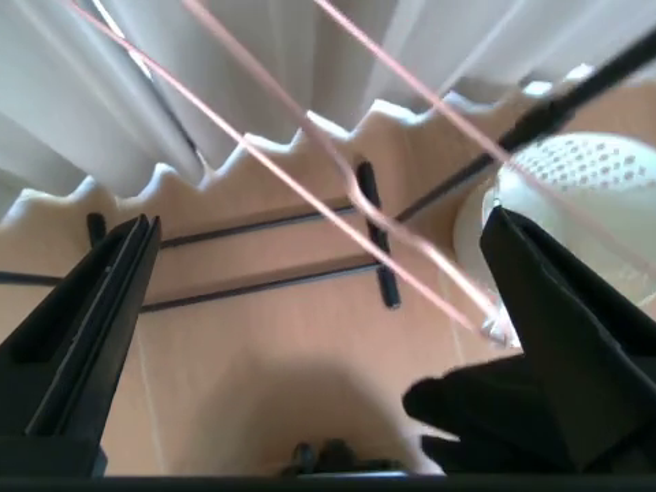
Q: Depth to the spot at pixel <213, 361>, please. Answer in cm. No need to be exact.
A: 118
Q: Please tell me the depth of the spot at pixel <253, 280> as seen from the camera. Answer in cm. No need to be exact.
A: 122
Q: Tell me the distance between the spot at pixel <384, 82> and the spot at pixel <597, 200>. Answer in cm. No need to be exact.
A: 62
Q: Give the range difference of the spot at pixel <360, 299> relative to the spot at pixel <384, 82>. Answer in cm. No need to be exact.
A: 21
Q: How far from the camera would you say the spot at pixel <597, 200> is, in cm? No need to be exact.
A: 118
